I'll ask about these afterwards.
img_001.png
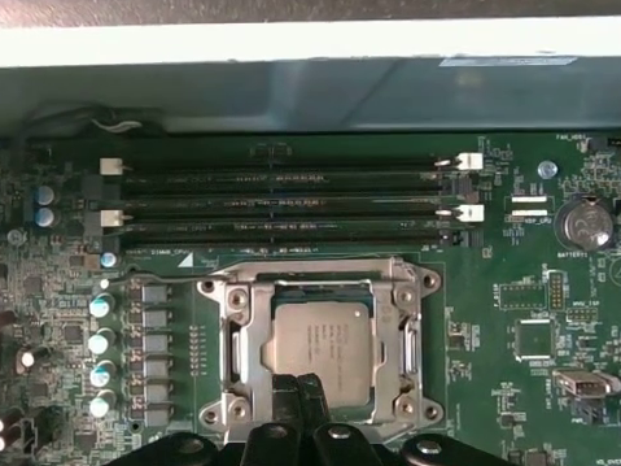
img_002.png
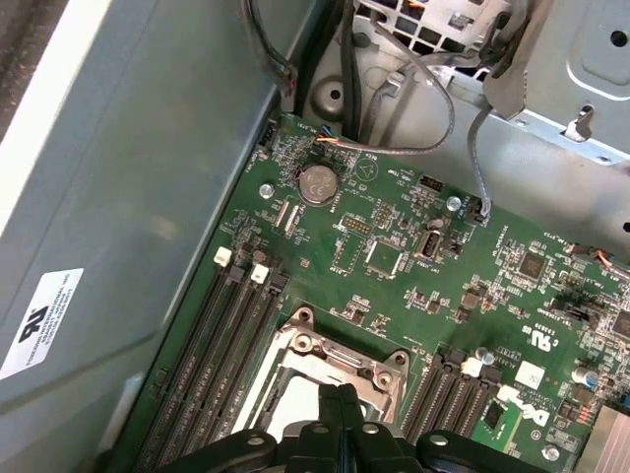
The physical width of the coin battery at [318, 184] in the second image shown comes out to 2.2 cm.
